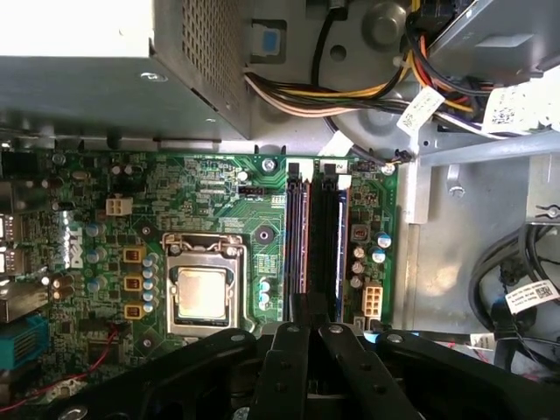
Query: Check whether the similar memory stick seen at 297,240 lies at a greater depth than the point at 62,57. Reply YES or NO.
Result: YES
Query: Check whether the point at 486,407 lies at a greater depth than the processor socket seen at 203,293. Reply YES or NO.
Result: NO
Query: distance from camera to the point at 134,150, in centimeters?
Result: About 21.4 centimeters
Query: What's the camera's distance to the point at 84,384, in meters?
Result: About 0.232 meters
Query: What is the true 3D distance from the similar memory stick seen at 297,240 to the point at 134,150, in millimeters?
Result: About 116 millimeters
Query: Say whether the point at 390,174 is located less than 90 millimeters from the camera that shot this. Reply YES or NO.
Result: NO
